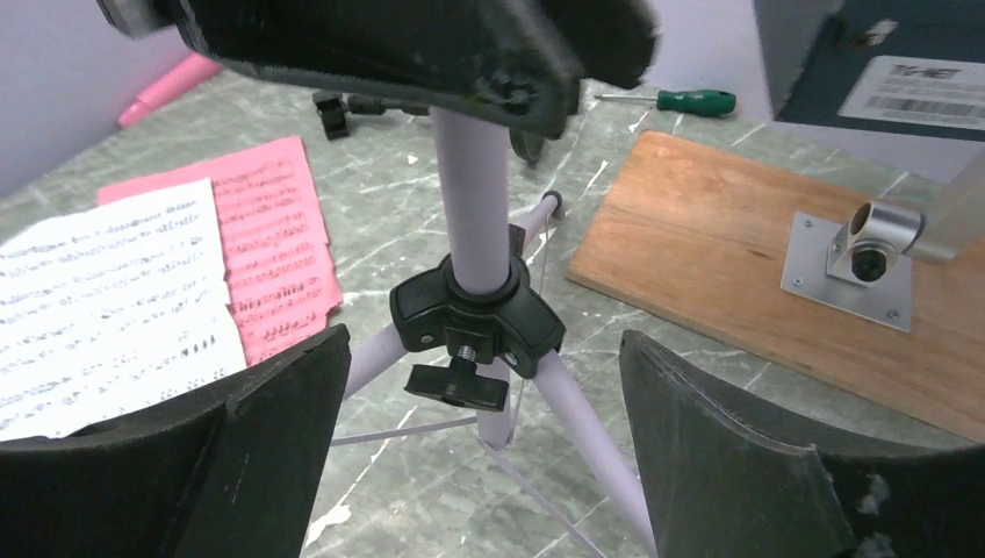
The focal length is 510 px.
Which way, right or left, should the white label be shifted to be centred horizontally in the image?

Left

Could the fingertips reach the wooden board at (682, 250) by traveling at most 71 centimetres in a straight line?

Yes

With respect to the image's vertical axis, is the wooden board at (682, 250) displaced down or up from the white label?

Down

